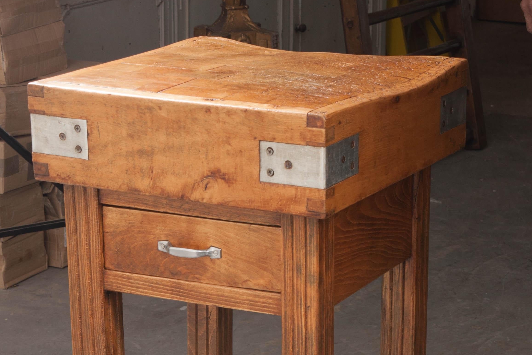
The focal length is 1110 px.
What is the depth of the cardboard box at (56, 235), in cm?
341.4
